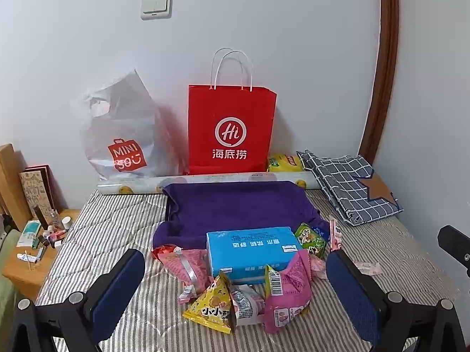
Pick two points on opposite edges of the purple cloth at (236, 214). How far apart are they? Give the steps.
Physical size: about 34.0 cm
Endpoints: (167, 216), (318, 213)
Size in the image = sqrt((318 - 167)^2 + (216 - 213)^2) = 151 px
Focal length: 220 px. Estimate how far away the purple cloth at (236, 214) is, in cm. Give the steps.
Distance = focal length * physical size / size in the image = 220 * 34.0 / 151 = 49.5 cm
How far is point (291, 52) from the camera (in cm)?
56.1
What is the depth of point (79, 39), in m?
0.412
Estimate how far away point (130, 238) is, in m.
0.407
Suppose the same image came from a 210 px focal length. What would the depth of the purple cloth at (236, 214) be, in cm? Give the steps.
Distance = focal length * physical size / size in the image = 210 * 34.0 / 151 = 47.3 cm
